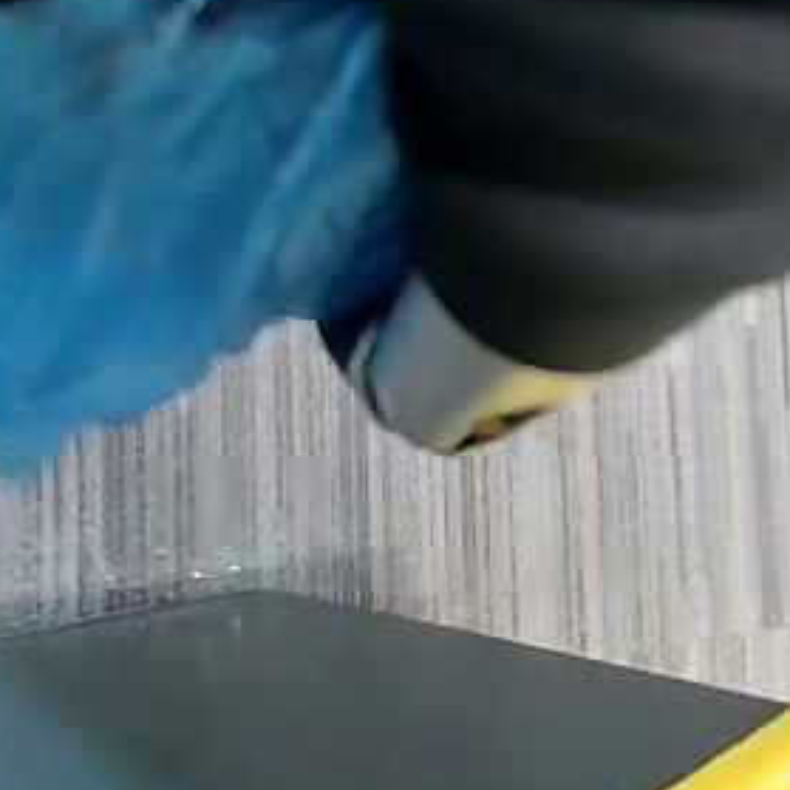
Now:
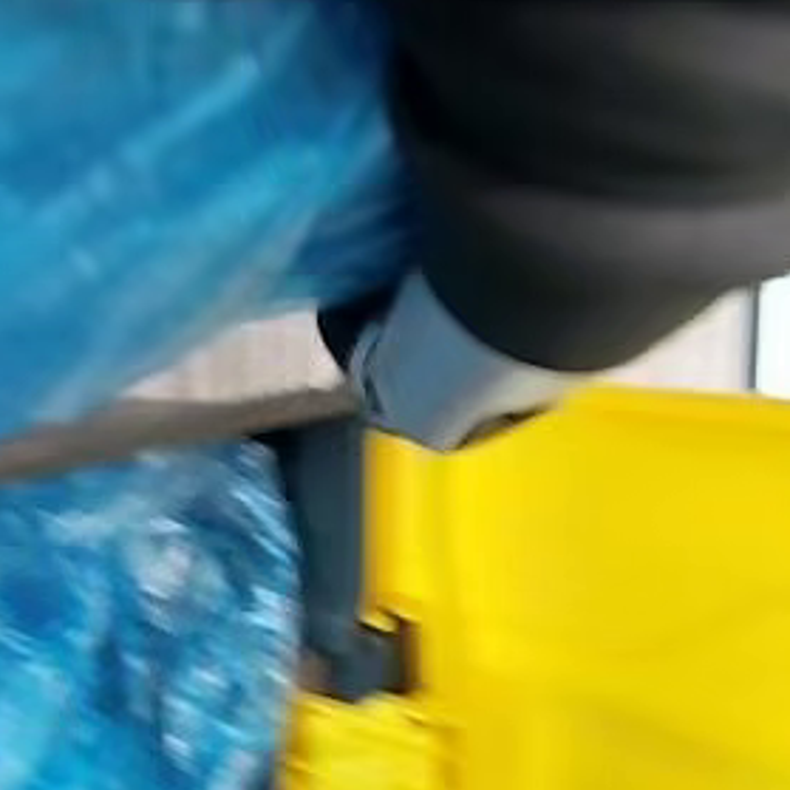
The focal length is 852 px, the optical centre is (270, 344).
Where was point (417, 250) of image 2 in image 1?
on the gripper
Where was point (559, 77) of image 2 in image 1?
on the gripper
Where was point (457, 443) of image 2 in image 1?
on the gripper
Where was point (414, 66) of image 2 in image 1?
on the gripper
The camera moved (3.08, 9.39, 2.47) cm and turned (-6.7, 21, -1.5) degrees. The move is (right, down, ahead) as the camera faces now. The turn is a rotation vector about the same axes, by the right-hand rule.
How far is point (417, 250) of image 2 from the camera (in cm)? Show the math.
Same point in image 1: it moves with the camera, so can't triangulate
Estimated depth ≈ 8.3 cm
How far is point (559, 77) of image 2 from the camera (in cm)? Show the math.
Same point in image 1: it moves with the camera, so can't triangulate
Estimated depth ≈ 6.1 cm
